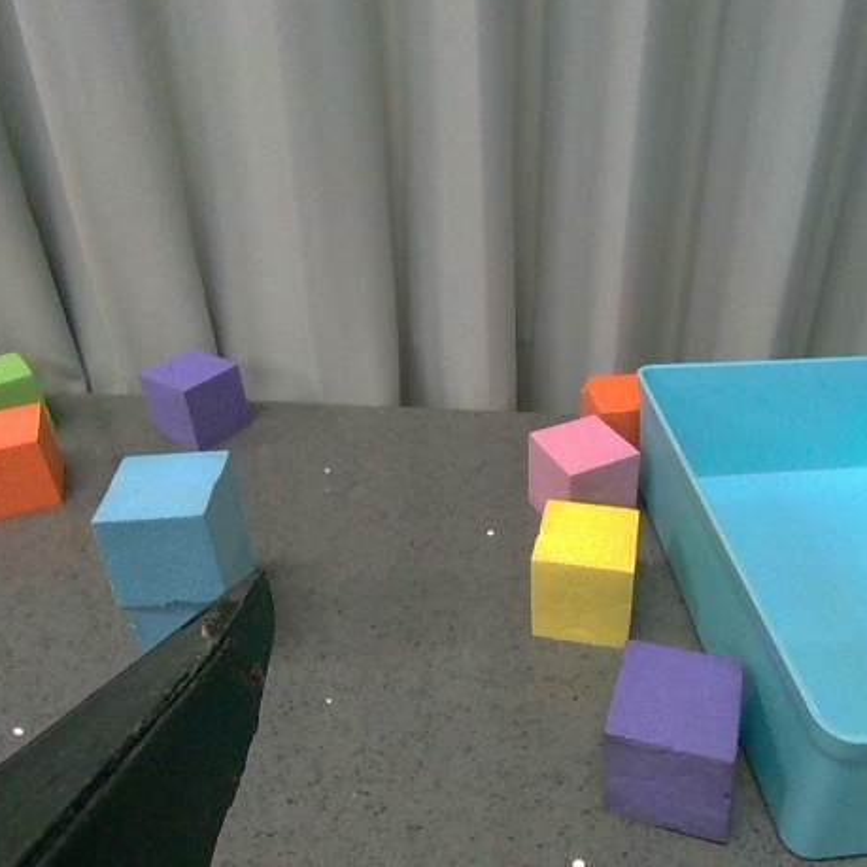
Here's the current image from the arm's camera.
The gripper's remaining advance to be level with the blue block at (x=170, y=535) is 23cm.
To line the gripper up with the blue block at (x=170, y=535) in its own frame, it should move 18cm left and 17cm down.
